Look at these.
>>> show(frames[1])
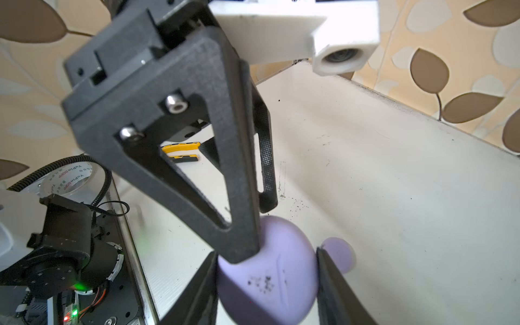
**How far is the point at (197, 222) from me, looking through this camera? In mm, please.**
77 millimeters

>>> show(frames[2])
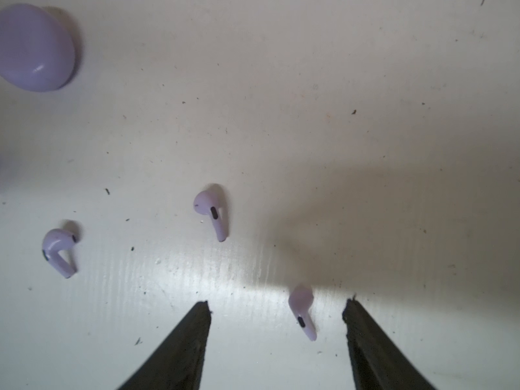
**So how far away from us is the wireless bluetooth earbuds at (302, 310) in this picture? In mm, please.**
137 millimeters

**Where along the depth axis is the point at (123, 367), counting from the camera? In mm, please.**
164 millimeters

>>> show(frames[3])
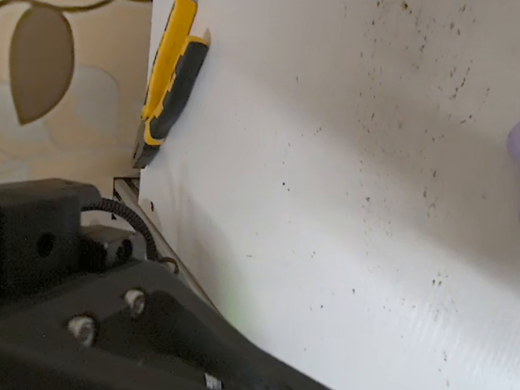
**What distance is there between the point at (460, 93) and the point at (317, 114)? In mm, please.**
99 millimeters

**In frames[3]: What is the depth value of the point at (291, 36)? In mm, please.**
315 millimeters

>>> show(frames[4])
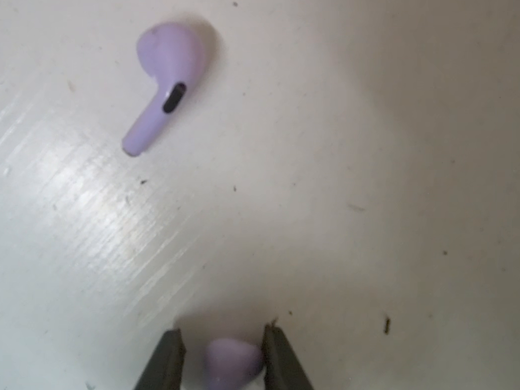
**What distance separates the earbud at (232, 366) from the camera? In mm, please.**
97 millimeters

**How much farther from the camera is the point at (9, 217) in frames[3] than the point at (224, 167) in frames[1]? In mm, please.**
58 millimeters

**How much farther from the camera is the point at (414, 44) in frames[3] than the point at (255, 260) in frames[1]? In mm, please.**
145 millimeters

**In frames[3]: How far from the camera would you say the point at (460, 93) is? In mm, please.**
204 millimeters

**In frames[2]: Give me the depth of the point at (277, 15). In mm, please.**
141 millimeters

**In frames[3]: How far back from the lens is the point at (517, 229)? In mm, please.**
178 millimeters

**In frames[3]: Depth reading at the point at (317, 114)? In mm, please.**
291 millimeters

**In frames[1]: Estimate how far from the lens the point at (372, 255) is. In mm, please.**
302 millimeters

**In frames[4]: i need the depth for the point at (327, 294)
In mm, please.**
102 millimeters

